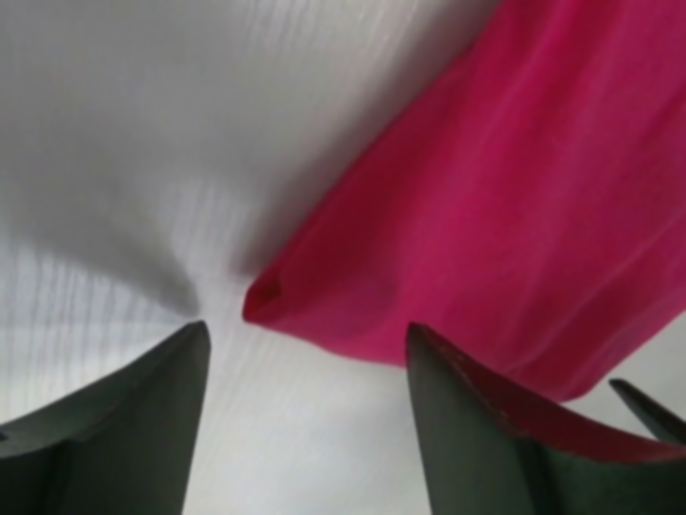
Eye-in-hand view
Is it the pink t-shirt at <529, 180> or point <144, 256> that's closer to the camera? Point <144, 256>.
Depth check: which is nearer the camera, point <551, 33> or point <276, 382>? Point <551, 33>.
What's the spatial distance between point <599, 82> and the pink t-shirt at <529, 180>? 2.9cm.
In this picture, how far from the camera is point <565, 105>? 13.6cm.
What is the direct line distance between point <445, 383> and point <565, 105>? 7.8cm.
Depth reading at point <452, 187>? 13.7cm.
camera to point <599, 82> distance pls 13.5cm.
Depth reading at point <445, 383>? 10.4cm.
